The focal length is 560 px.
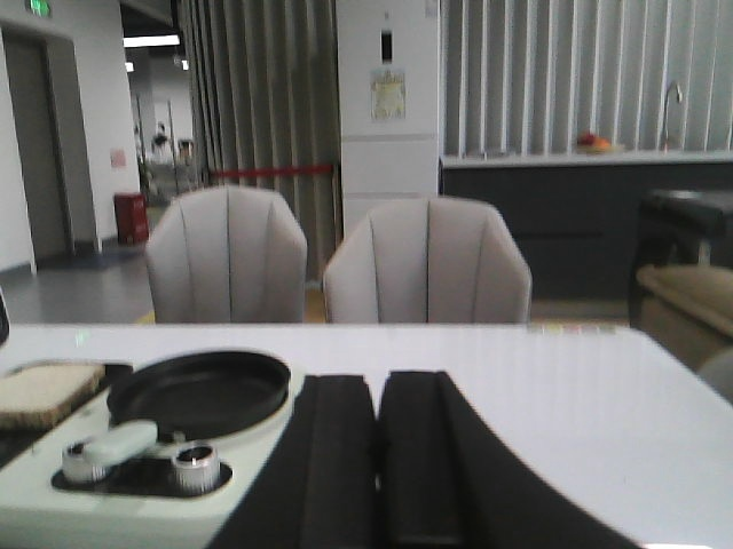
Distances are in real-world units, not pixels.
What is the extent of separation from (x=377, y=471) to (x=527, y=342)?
785 millimetres

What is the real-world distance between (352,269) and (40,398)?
0.86 metres

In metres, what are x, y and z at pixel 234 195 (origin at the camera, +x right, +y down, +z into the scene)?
(-0.426, -0.219, 1.859)

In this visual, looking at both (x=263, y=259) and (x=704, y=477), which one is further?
(x=263, y=259)

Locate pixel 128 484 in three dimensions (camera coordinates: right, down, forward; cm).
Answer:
(-16.6, 15.8, 40.2)

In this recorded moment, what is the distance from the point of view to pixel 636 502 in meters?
0.47

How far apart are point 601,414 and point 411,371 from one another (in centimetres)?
57.1

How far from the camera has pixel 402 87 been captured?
10.316 feet

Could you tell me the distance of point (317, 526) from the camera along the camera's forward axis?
7.1 cm

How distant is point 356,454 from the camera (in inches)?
3.39

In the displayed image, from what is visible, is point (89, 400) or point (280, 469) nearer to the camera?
point (280, 469)

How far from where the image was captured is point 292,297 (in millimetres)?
1752

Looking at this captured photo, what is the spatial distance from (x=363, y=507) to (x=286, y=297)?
1705 millimetres

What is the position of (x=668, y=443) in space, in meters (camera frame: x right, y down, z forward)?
(0.297, 0.177, 0.554)

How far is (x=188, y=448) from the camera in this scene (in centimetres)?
40.9

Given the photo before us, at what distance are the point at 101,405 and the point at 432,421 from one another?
507 millimetres

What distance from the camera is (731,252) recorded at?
63.19 inches

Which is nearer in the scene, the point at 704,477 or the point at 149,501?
the point at 149,501

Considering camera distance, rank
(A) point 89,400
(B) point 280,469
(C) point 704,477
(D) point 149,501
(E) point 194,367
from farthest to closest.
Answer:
1. (E) point 194,367
2. (A) point 89,400
3. (C) point 704,477
4. (D) point 149,501
5. (B) point 280,469

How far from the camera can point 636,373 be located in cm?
71.2

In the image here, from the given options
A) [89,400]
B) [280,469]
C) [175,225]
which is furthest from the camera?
[175,225]

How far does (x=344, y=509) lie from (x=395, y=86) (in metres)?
3.24

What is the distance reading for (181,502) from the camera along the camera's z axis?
0.38 metres
